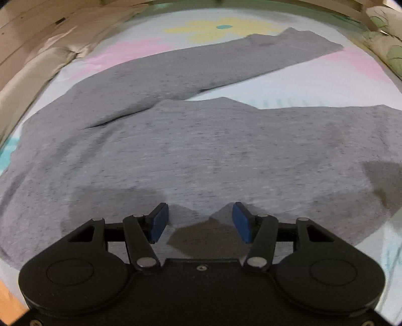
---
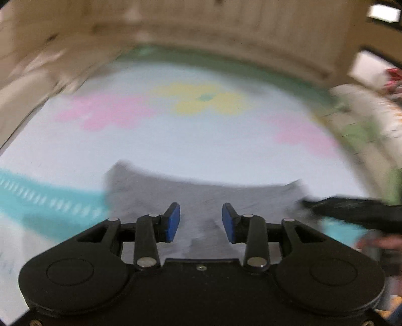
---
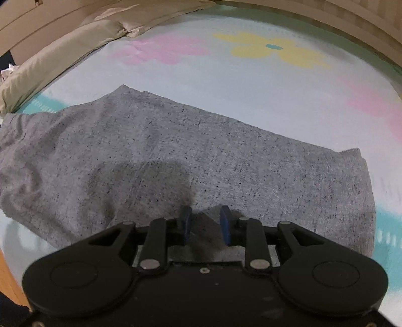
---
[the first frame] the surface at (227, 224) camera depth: 6.0 in.
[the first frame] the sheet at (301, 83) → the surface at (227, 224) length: 10.6 in.
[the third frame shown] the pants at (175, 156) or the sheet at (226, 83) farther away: The sheet.
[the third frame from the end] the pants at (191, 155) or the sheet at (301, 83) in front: The pants.
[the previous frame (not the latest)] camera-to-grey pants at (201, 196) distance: 12.6 in.
